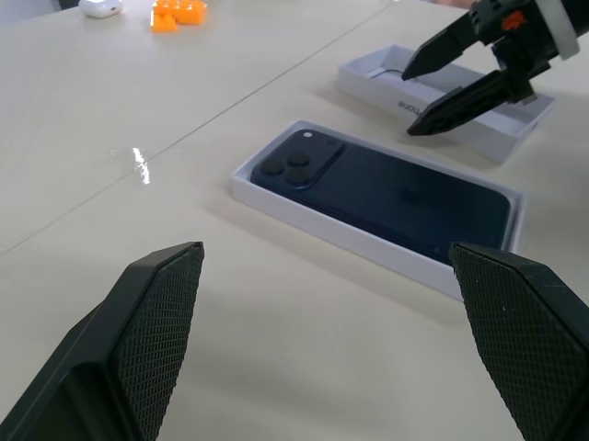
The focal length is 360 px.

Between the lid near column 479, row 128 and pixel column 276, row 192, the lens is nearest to pixel column 276, row 192.
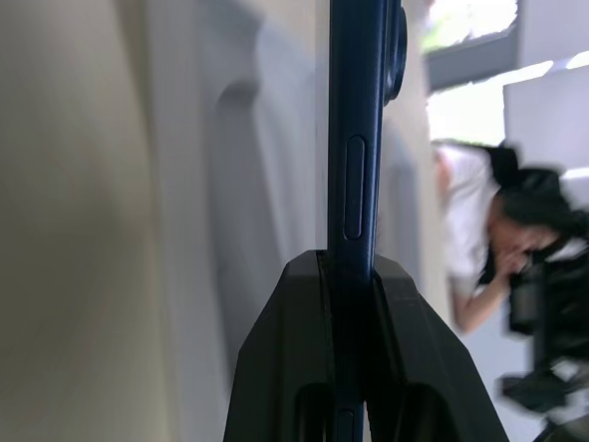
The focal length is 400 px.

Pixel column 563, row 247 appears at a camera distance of 8 inches.
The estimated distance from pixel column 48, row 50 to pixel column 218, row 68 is 2 inches.
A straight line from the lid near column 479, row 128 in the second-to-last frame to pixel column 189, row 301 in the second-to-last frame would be 11 inches long.
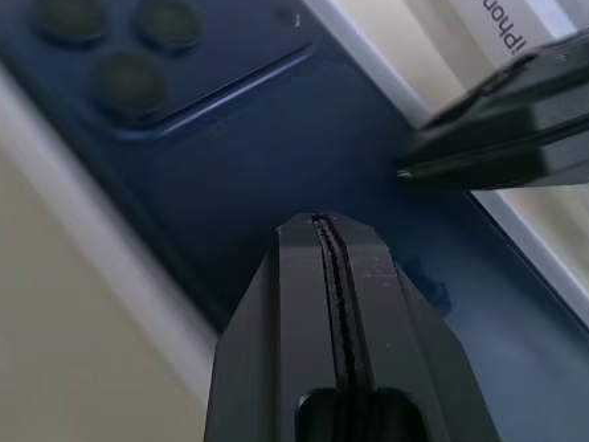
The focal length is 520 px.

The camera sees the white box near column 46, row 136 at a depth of 4 inches.
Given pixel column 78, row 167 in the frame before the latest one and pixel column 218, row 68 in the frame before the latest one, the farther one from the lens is pixel column 218, row 68 in the frame before the latest one.
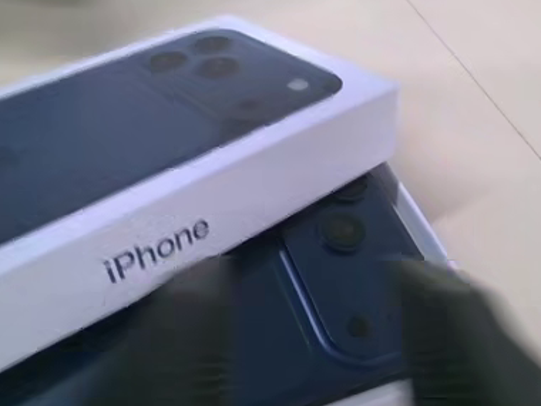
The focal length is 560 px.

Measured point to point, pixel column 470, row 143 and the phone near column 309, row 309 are 4 inches apart.
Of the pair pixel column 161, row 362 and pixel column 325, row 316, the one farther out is pixel column 325, row 316.
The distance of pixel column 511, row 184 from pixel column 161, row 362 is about 7 inches.
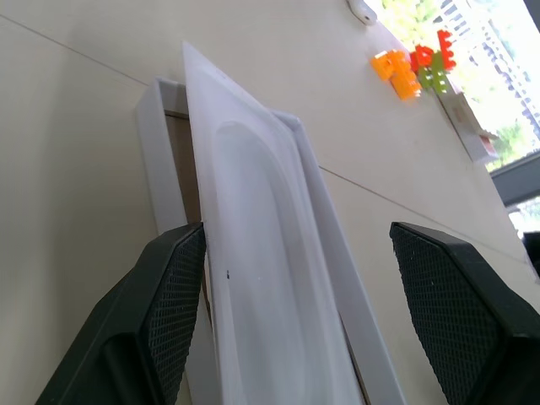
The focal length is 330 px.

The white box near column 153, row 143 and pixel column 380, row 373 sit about 6 inches from each other.
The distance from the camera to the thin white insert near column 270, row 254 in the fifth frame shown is 6 inches.
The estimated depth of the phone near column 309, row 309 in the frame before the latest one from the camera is 6 inches.
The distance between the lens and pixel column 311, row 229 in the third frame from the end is 4 inches.
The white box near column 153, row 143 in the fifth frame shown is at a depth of 5 inches.
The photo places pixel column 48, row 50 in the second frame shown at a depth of 3 inches.
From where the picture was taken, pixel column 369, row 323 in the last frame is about 6 inches away.
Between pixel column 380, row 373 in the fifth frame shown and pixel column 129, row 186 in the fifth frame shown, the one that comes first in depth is pixel column 129, row 186 in the fifth frame shown.
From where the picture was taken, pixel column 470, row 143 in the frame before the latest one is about 8 inches away.
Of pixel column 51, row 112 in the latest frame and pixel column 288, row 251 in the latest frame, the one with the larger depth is pixel column 288, row 251 in the latest frame.
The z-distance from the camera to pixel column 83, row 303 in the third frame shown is 4 inches.
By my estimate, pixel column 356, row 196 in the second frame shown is 3 inches from the camera.
